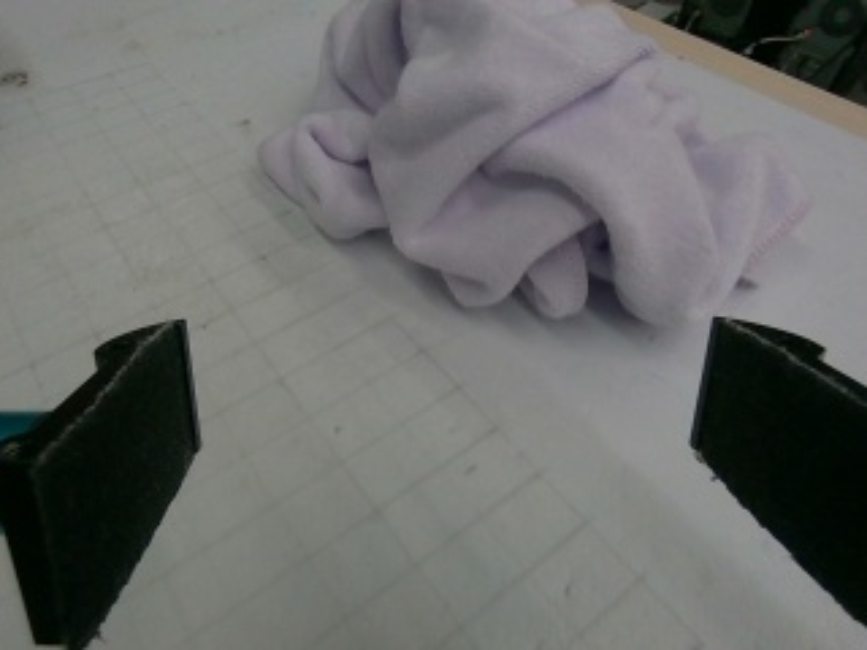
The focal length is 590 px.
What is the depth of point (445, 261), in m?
0.21
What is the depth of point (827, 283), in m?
0.23
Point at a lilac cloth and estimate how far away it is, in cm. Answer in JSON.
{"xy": [499, 139], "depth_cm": 18.5}
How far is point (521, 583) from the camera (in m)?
0.16
